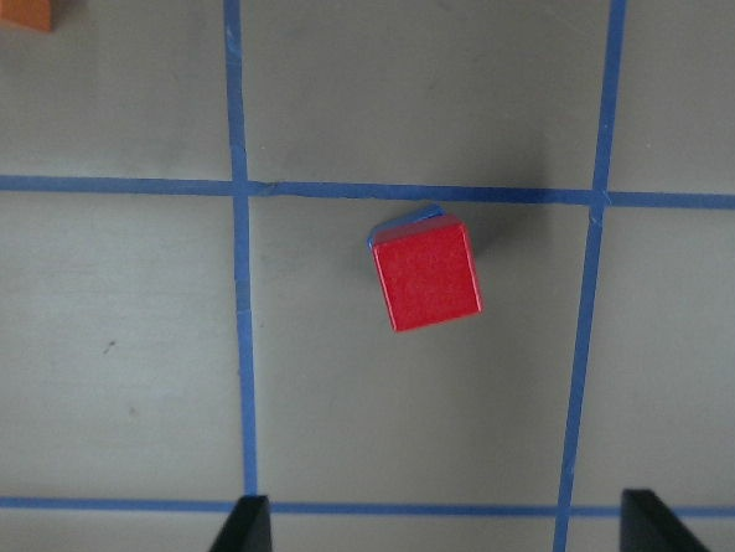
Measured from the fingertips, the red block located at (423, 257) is 18cm away.
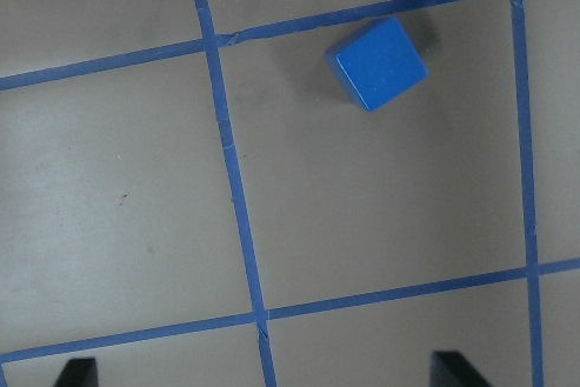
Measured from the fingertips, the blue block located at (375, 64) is 28cm away.
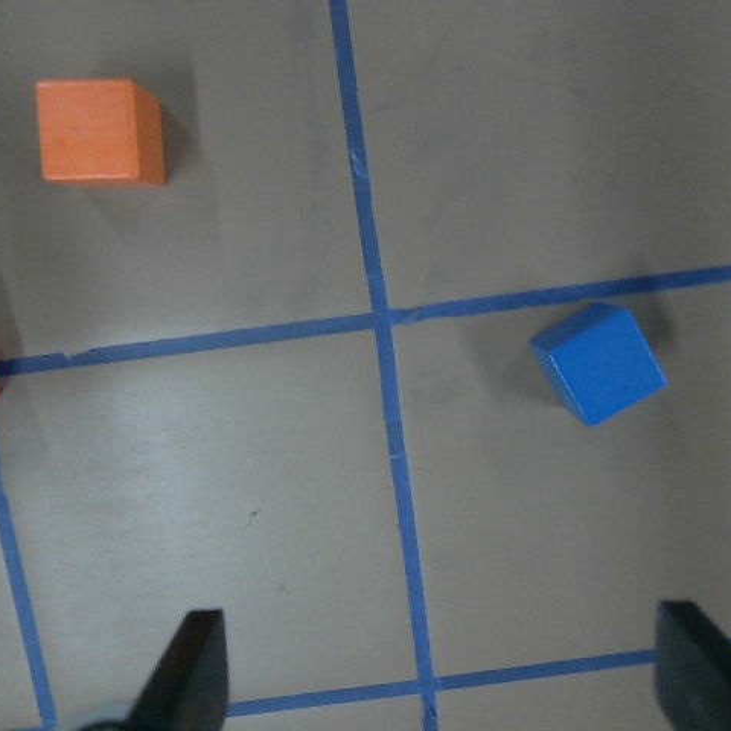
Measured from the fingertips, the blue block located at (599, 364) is 25cm away.
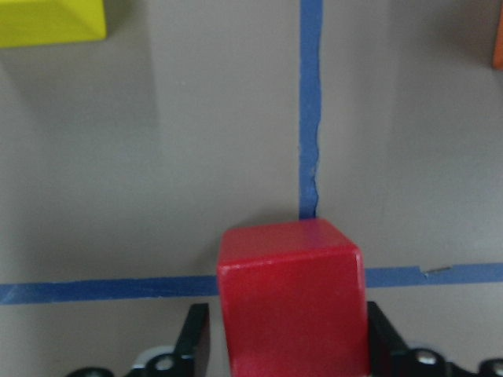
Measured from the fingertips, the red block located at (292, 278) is 5cm away.
